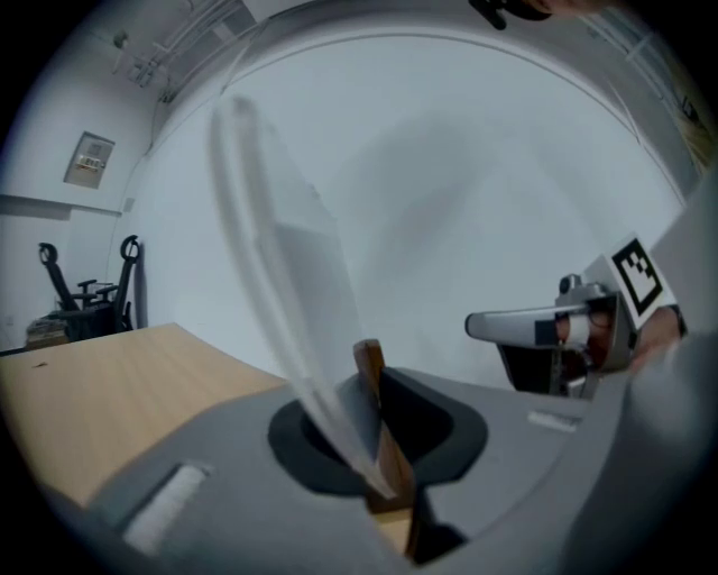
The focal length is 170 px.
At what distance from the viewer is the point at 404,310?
0.356 meters

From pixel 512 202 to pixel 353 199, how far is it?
40.0 cm

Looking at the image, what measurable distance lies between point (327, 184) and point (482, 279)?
1.399ft

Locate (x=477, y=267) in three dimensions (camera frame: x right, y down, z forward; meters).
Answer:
(0.244, -0.038, 0.333)

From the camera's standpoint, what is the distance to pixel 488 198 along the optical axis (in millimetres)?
322

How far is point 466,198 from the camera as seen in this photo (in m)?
0.328

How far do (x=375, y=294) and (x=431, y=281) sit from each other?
12.3cm

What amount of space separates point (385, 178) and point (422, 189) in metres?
0.088

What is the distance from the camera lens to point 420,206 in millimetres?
343

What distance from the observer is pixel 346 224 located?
36.9 cm

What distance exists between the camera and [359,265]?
36.7 cm

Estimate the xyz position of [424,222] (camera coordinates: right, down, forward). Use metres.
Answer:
(0.125, -0.134, 0.343)

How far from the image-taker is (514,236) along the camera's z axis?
13.00 inches

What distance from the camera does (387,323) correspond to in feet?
1.194
